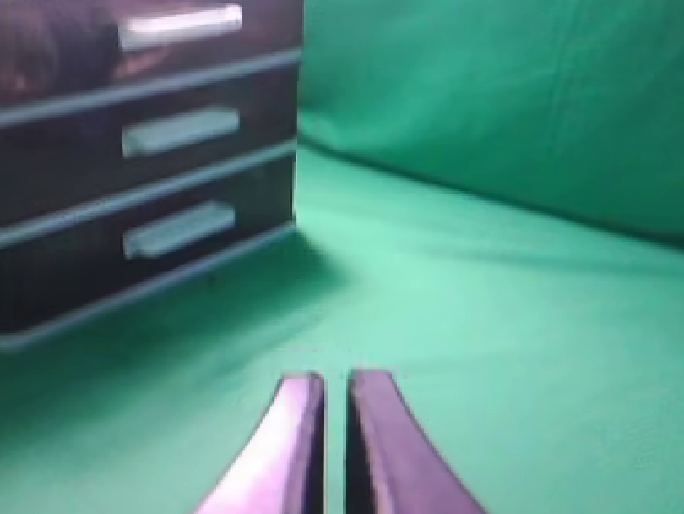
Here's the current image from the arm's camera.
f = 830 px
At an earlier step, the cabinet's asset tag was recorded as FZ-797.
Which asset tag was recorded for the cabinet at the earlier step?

FZ-797

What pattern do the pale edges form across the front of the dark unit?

Pale stripes on a dark front

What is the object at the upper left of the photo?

It is a dark cabinet unit with pale handles.

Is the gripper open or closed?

The gripper is nearly closed, with only a narrow gap between its fingers.

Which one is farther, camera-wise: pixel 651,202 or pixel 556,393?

pixel 651,202

